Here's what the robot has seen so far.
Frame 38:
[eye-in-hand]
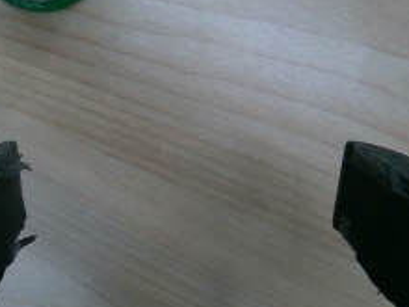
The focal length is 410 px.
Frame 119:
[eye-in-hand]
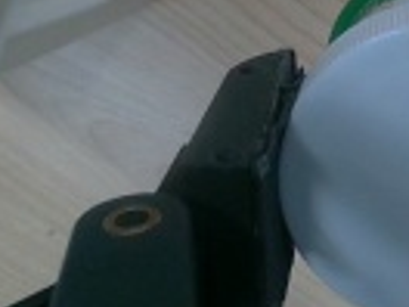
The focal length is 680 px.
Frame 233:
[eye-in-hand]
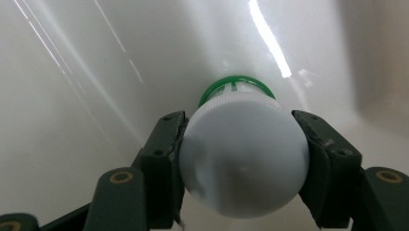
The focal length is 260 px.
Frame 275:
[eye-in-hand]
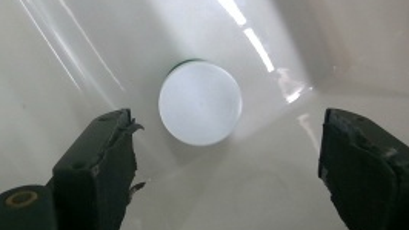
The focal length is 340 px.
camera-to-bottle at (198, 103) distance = 16 centimetres
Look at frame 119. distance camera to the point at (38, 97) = 26 centimetres
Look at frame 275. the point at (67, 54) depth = 20 centimetres
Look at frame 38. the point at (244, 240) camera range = 13 centimetres
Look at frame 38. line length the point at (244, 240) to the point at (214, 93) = 5 centimetres
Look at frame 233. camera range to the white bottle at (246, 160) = 8 centimetres
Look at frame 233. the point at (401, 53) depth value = 13 centimetres
